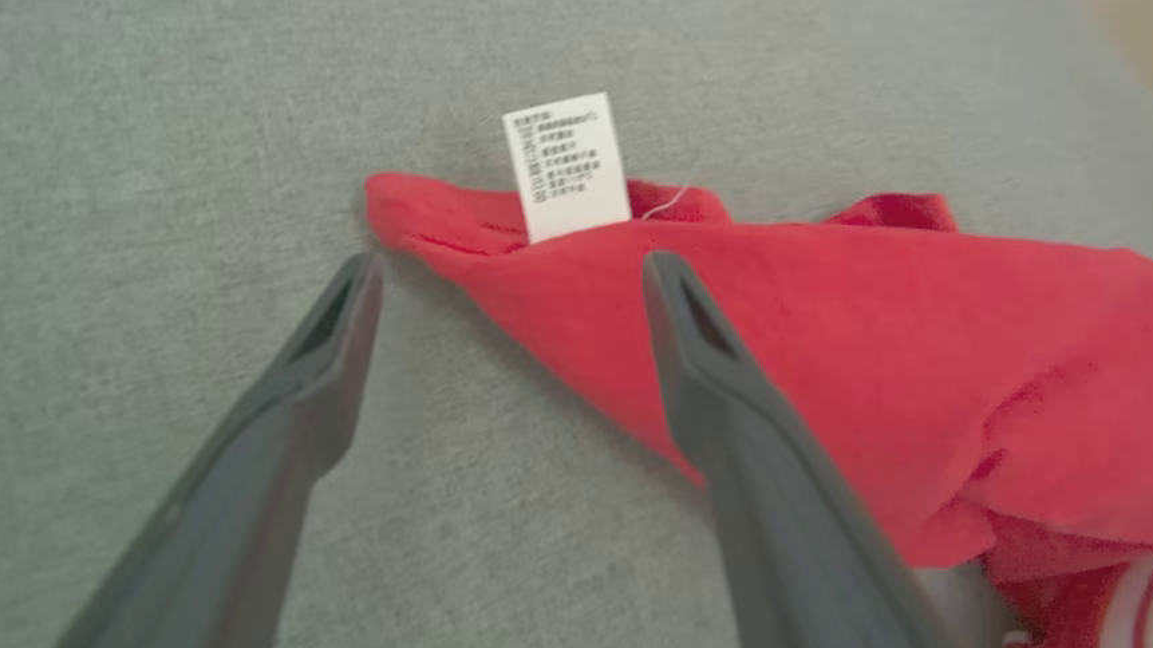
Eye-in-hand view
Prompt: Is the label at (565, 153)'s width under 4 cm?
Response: yes

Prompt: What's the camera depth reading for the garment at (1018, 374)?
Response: 14.2 cm

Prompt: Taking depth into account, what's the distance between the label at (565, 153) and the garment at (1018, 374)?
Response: 11.3 cm

